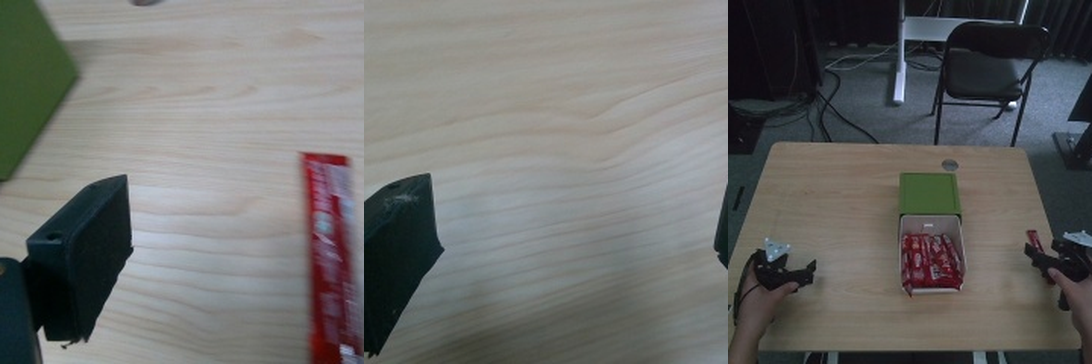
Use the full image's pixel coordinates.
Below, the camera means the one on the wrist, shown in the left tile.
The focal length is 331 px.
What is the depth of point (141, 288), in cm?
16.8
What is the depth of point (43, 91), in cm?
25.4
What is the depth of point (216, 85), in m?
0.26
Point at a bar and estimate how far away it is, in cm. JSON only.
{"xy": [331, 251], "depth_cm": 15.5}
